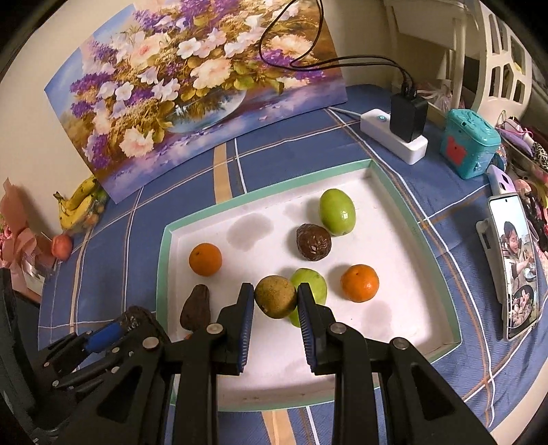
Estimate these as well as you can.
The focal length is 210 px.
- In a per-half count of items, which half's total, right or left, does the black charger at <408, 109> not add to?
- left
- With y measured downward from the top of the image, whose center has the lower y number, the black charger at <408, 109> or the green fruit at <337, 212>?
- the black charger
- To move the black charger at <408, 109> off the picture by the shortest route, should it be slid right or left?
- right
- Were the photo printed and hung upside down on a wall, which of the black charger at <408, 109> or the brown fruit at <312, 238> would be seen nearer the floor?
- the black charger
